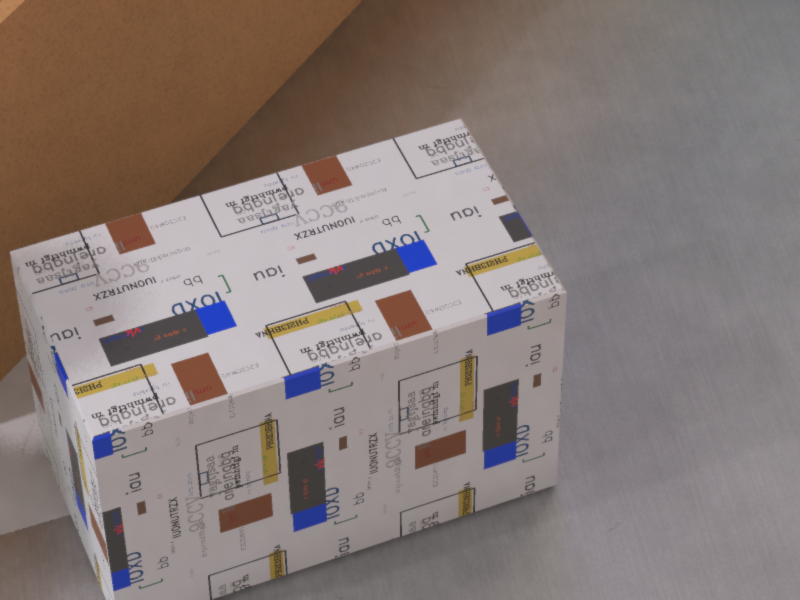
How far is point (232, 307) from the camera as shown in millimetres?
707

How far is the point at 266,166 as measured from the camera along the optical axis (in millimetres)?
853

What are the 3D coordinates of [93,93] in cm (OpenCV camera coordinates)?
(-8.5, -5.7, 77.6)

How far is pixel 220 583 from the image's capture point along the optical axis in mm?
741

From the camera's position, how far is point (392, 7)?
2.952 ft

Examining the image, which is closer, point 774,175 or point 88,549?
point 88,549

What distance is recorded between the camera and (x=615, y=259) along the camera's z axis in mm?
826

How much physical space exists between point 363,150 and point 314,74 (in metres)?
0.14

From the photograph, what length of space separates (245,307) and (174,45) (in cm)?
12.6

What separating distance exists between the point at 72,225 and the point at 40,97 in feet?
0.18

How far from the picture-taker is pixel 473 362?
716mm

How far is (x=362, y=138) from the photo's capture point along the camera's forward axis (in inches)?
33.87

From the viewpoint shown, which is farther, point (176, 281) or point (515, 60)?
point (515, 60)

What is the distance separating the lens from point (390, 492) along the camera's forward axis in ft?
2.43

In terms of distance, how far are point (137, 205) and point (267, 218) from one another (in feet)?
0.35

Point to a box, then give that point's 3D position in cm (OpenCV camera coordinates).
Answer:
[294, 366], at (-2.6, 1.6, 69.3)

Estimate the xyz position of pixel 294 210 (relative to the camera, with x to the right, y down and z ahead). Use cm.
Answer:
(-2.7, -2.3, 72.9)
